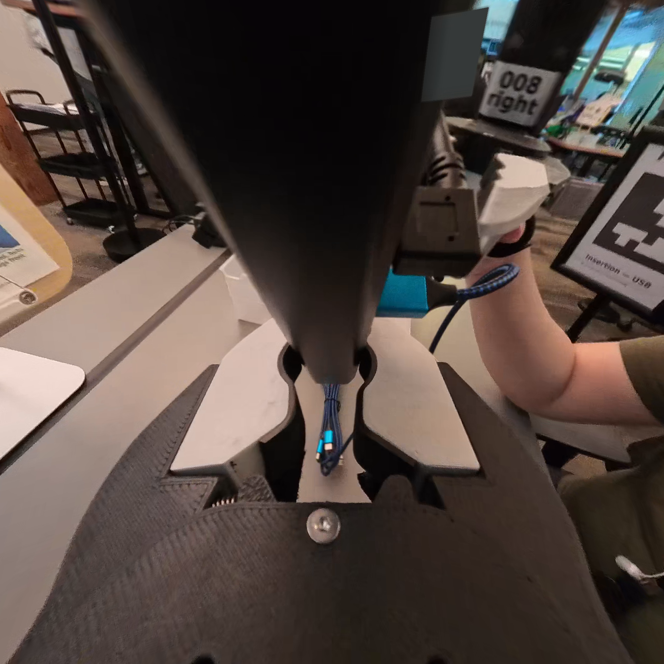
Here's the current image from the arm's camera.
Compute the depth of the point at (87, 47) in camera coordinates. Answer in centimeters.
166.3
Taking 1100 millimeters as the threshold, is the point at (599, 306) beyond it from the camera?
Nope
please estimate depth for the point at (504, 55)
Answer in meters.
0.176
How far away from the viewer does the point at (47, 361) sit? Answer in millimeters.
370
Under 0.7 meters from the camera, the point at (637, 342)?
Yep
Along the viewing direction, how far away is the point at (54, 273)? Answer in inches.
11.6
